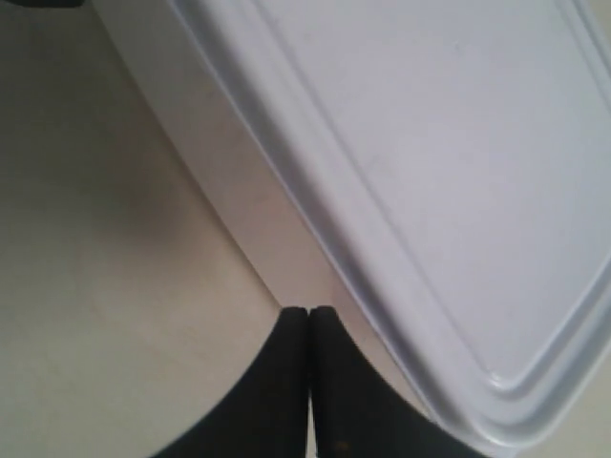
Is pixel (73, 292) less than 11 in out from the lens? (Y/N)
Y
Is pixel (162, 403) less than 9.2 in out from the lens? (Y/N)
Y
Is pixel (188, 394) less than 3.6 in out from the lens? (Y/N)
N
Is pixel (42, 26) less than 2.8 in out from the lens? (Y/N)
N
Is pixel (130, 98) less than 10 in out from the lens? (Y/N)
Y
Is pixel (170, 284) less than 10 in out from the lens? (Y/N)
Y
